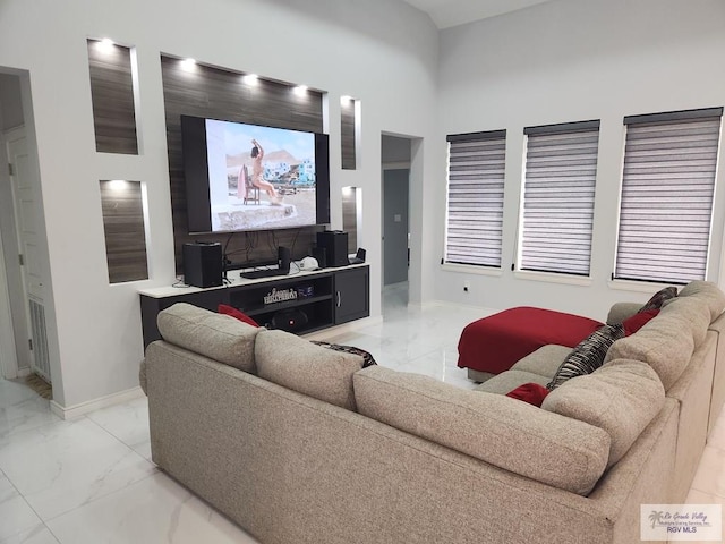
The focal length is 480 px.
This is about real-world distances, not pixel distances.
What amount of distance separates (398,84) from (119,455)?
4825mm

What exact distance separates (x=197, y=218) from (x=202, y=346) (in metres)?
1.93

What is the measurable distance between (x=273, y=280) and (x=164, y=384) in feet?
6.11

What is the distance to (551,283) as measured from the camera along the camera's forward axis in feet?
19.2

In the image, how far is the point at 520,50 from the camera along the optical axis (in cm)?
572

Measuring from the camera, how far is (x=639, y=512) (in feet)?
4.42

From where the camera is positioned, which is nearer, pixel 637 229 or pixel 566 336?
pixel 566 336

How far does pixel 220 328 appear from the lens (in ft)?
7.46

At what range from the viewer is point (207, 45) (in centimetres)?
393

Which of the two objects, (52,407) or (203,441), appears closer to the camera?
(203,441)

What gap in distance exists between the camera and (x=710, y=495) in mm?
2416

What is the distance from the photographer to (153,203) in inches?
146

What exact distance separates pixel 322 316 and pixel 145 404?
6.27 ft

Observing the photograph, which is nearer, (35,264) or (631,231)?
(35,264)

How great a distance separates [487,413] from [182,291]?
2836 millimetres

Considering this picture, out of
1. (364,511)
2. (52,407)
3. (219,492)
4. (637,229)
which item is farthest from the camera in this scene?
(637,229)

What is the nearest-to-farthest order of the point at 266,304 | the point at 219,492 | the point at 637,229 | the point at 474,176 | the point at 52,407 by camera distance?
the point at 219,492 < the point at 52,407 < the point at 266,304 < the point at 637,229 < the point at 474,176

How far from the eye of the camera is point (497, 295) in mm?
6262

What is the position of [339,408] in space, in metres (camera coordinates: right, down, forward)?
(-0.08, 0.49, 1.74)

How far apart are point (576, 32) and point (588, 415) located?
17.4 ft

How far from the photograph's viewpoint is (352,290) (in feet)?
16.7

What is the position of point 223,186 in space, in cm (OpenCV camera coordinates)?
(-118, -73, 407)

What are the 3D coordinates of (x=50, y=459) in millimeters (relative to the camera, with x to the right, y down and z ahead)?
(-1824, 1095, 2805)
